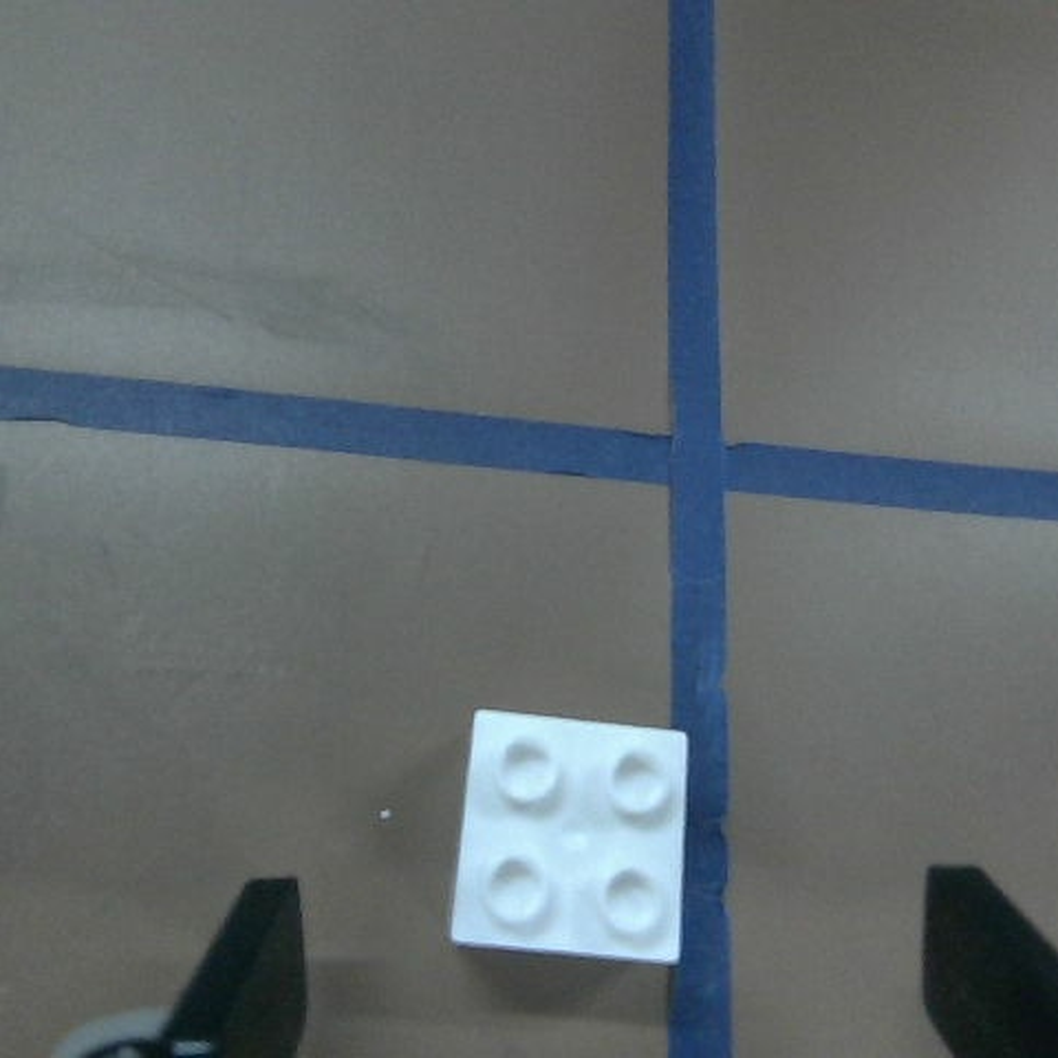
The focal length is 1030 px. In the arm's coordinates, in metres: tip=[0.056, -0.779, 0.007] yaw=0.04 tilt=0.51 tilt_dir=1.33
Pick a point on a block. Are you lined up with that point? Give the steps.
Block: at (574, 803)
Where the gripper would land: (606, 898)
Error right in the image ~ -0.008 m
Error up in the image ~ 0.012 m
Image right, in the arm's axes = (cos(yaw), sin(yaw)) = (cos(0.04), sin(0.04)) = (0.999, 0.040)
Image up, in the arm's axes = (-sin(yaw), cos(yaw)) = (-0.040, 0.999)
Move = error right * image right + error up * image up = -0.008 * (0.999, 0.040) + 0.012 * (-0.040, 0.999) = (-0.008, 0.012) m
New position = tip + move = (0.056, -0.779) + (-0.008, 0.012) = (0.048, -0.767) m
Distance to move = sqrt((-0.008)**2 + 0.012**2) = 0.014 m
Lined up (within 0.02 m)? 0.014 < 0.02, so yes
